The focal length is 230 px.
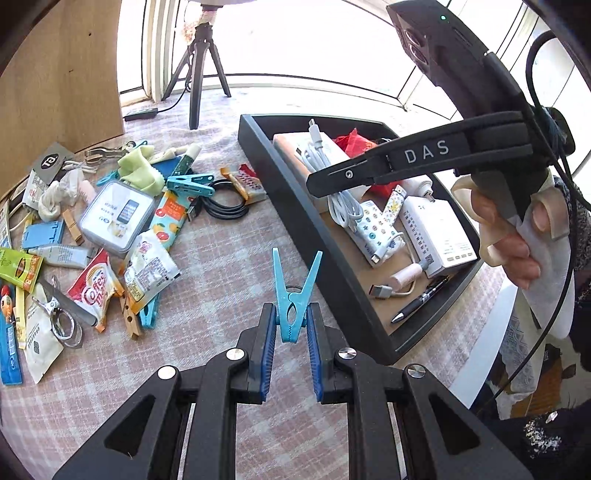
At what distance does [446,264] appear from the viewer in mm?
250

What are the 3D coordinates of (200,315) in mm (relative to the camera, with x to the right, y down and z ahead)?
(-83, 58, 186)

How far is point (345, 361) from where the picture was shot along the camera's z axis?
7.2 cm

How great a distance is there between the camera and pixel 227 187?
0.866 ft

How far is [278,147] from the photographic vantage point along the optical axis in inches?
10.38

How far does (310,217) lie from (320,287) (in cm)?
7.2

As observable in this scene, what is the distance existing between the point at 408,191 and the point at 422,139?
0.926 ft

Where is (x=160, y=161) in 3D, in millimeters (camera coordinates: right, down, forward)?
(-169, -115, 240)

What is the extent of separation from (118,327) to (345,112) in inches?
24.54

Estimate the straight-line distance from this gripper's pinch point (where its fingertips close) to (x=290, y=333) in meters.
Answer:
0.02

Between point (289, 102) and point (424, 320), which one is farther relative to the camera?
point (289, 102)

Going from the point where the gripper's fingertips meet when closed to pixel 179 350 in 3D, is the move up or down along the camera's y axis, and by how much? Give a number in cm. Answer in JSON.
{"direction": "down", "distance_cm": 5.2}

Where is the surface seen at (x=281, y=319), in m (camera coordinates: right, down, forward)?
(-0.005, 0.035, 0.111)

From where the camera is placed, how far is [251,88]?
441 mm

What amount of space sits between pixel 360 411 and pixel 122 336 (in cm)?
20.4

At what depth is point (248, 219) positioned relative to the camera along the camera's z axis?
0.25 m

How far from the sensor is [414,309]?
0.785 feet

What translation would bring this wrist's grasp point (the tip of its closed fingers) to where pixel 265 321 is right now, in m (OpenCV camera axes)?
(-0.012, -0.003, -0.033)

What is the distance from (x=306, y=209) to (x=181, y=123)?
290mm

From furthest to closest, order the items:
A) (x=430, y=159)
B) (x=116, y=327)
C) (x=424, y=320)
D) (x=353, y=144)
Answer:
(x=353, y=144), (x=424, y=320), (x=116, y=327), (x=430, y=159)

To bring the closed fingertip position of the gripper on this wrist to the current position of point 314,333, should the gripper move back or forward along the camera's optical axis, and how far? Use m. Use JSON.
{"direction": "back", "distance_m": 0.038}

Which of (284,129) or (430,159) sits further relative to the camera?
(284,129)

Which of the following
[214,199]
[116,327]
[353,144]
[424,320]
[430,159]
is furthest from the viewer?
[353,144]

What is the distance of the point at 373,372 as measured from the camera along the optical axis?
65 millimetres

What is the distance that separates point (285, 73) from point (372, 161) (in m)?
0.58

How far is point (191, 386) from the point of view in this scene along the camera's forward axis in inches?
2.45
